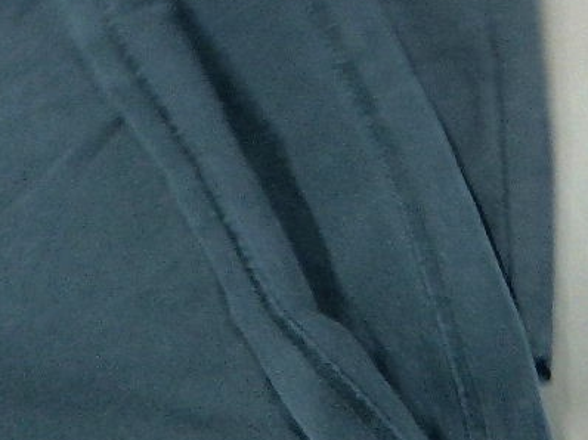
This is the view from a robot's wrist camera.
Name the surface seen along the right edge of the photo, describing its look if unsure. A plain, pale off-white surface
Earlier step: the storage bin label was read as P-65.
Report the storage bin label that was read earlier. P-65
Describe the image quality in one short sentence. The image is dim, slightly soft and grainy.
I'd like to know the distance between the cloth at 22,276 and the spot at pixel 93,242. 28 mm
How far is the spot at pixel 457,349 to the spot at pixel 114,421? 114 mm
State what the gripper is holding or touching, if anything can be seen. No gripper or grasp visible
